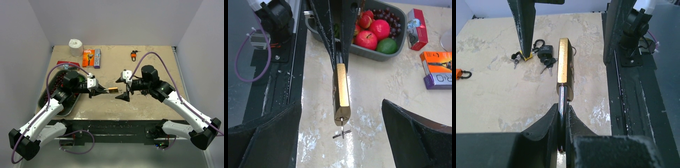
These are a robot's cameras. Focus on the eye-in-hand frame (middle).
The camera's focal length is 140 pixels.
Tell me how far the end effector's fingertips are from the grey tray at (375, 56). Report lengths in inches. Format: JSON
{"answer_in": 14.1}
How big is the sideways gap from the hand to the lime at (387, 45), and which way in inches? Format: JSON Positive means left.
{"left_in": -6.0}
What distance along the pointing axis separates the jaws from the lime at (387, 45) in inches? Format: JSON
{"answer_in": 12.6}
